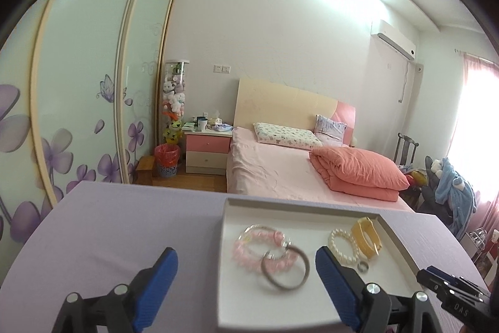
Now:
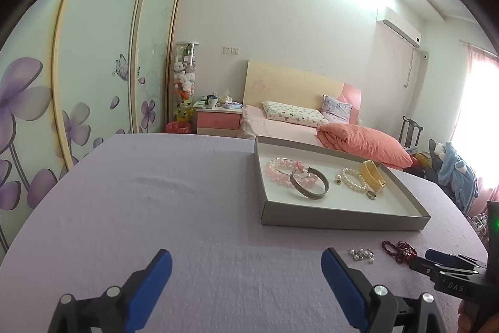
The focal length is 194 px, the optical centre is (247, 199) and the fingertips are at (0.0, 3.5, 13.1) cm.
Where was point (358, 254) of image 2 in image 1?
out of view
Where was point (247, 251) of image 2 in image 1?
out of view
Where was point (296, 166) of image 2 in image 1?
[272, 238]
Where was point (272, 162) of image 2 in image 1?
[242, 237]
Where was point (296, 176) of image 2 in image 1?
[270, 258]
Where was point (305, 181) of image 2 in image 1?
[280, 266]
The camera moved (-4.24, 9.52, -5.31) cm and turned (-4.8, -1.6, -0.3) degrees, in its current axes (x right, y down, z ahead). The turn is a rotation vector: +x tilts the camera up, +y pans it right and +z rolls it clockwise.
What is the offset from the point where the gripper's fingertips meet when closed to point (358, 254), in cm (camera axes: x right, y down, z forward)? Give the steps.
In image 1: out of view, so can't triangulate
Depth ~ 20.1 cm
Right of the camera ~ 13.5 cm
Down from the camera ~ 6.7 cm
Offset = (right, down, depth) - fingertips = (13.5, 6.7, 20.1) - (0.0, 3.5, 13.1) = (13.5, 3.2, 7.0) cm
Between the fingers? no
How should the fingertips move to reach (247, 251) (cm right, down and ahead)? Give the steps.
In image 1: out of view, so can't triangulate
Depth ~ 19.3 cm
Right of the camera = (x - centre x) * depth / focal length = (247 - 247) * 19.3 / 194 = 0.0 cm
Down from the camera = (y - centre y) * depth / focal length = (251 - 199) * 19.3 / 194 = 5.2 cm
Offset = (right, down, depth) - fingertips = (0.0, 5.2, 19.3) - (0.0, 3.5, 13.1) = (0.0, 1.7, 6.2) cm
Between the fingers? no
